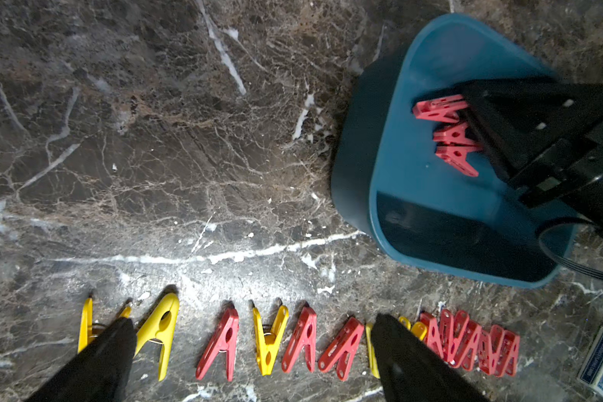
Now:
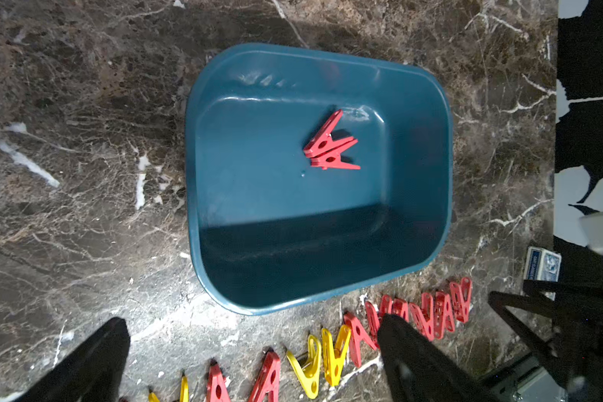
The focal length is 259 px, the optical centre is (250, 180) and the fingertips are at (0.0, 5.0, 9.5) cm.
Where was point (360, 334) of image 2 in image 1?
[434, 336]
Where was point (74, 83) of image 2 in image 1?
[281, 12]
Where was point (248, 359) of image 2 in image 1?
[334, 316]
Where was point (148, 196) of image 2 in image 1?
[304, 131]
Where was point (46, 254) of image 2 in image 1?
[218, 149]
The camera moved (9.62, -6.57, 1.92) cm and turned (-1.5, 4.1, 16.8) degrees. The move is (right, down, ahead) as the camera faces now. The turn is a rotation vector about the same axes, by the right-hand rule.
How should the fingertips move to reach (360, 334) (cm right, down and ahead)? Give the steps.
Same point in image 1: (434, 336)
Lens distortion: small
Without the rotation = (434, 336) rotated by (1.5, -4.1, -16.8) degrees = (439, 266)
Shift in x = 439 - 360 = 79 px
Pixels from centre = 439 - 250 = 189 px
Depth = (focal length · move right - pixels from centre · move ahead) / shift = (259 · 9.62 - 189 · 1.92) / 79 = (2491.58 - 362.88) / 79 = 2128.7 / 79 = 26.9 cm
Right of the camera ≈ 11.6 cm
Down from the camera ≈ 15.0 cm
Offset = (right, down, depth) - fingertips = (11.6, 15.0, 26.9) - (0.0, 5.0, 9.5) = (11.6, 10.0, 17.4) cm
Between the fingers? no
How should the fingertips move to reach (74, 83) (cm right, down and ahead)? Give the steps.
Same point in image 1: (281, 12)
Lens distortion: small
Without the rotation = (281, 12) rotated by (1.5, -4.1, -16.8) degrees = (211, 3)
Shift in x = 211 - 74 = 137 px
Pixels from centre = 211 - 250 = -39 px
Depth = (focal length · move right - pixels from centre · move ahead) / shift = (259 · 9.62 - (-39) · 1.92) / 137 = (2491.58 - (-74.88)) / 137 = 2566.46 / 137 = 18.7 cm
Right of the camera ≈ -12.7 cm
Down from the camera ≈ -6.6 cm
Offset = (right, down, depth) - fingertips = (-12.7, -6.6, 18.7) - (0.0, 5.0, 9.5) = (-12.7, -11.6, 9.2) cm
Between the fingers? no
